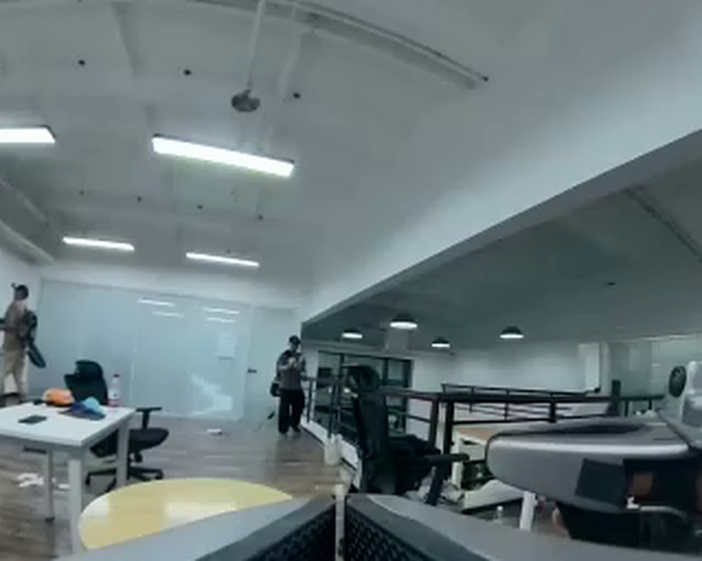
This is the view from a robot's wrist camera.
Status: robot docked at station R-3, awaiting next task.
> Checking: how far is the surface at 457,353 from the white table seen at 38,424?
7.1 meters
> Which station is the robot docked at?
The robot is docked at station R-3.
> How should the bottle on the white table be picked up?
Grip it gently and keep it upright
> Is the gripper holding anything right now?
No, nothing visible
> From where this photo was taken, how far away is the white table seen at 38,424?
1.0 meters
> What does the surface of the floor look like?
Brown wood-look planks
